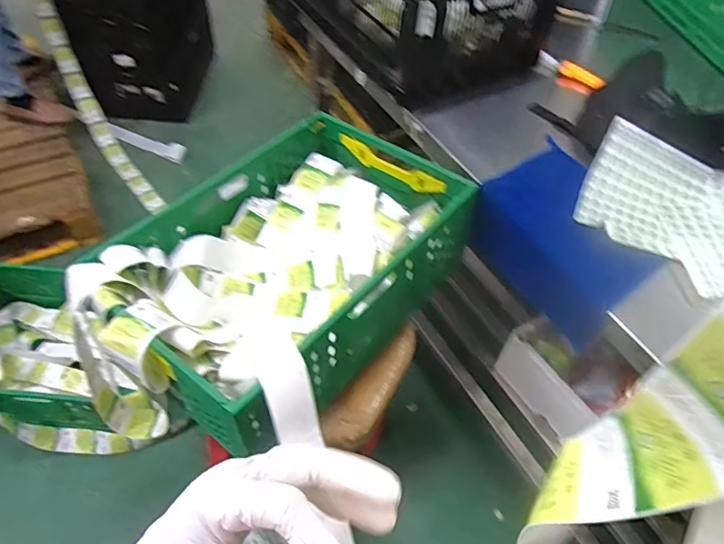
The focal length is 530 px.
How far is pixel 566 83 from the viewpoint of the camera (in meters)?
1.284

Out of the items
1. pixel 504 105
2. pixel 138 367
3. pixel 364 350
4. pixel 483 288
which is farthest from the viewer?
pixel 483 288

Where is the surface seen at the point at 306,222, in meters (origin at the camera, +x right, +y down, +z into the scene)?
(-0.117, -0.104, 1.111)

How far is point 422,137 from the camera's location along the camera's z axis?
1131mm

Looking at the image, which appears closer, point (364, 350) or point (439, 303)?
point (364, 350)

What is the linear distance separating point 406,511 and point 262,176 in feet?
3.397

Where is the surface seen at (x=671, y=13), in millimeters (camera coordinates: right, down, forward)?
(883, -739, 1503)

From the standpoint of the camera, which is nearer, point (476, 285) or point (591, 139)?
point (591, 139)

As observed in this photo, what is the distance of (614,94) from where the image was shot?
45.20 inches

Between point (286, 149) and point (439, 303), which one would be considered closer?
point (286, 149)

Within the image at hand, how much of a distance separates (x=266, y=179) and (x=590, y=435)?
3.016 ft

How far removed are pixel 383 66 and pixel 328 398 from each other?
70.0 cm

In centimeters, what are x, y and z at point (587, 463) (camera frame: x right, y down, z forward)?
(15.2, 13.0, 35.7)

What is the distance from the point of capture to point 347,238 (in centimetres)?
106.1

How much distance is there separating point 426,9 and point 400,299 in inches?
20.94

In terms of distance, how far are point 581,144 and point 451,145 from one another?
303 mm

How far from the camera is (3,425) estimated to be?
5.273 feet

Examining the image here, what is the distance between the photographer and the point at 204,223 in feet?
3.517

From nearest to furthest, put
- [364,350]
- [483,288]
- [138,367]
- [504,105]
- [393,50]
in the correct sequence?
[138,367], [364,350], [393,50], [504,105], [483,288]

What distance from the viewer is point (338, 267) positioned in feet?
3.402

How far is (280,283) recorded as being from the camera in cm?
107.1

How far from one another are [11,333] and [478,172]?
6.360ft

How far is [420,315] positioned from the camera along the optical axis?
1.504 m
